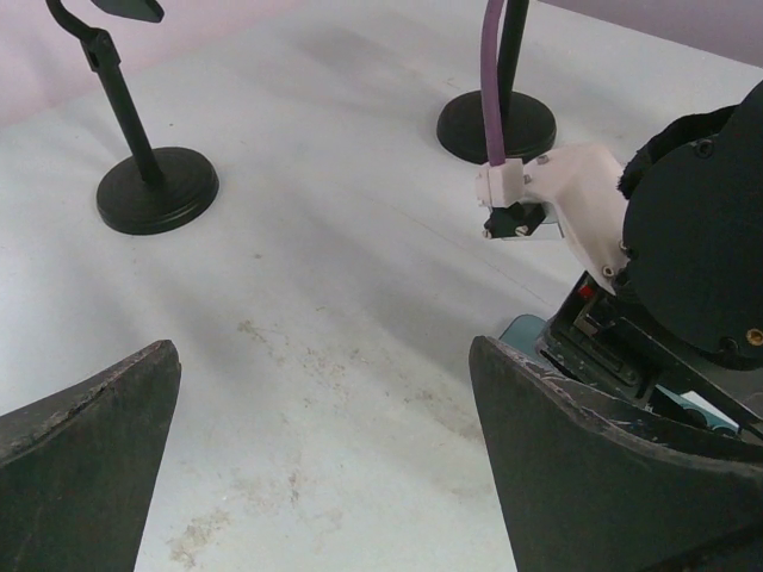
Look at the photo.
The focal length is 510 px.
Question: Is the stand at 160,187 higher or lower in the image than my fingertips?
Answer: The stand at 160,187 is higher in the image.

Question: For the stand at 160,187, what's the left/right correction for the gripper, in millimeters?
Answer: It's 148 millimeters left.

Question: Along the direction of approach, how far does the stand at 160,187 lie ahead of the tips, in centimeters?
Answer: It's 28.6 centimeters.

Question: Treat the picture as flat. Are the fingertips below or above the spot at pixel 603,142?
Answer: The fingertips appear below the spot at pixel 603,142 in the picture.

